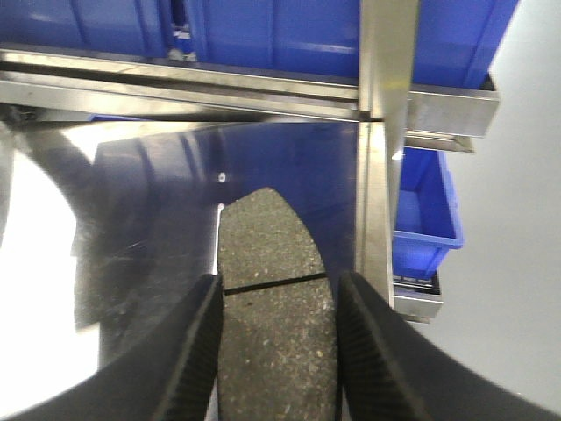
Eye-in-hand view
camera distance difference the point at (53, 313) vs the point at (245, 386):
0.312 metres
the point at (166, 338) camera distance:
0.086 metres
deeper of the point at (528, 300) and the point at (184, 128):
the point at (528, 300)
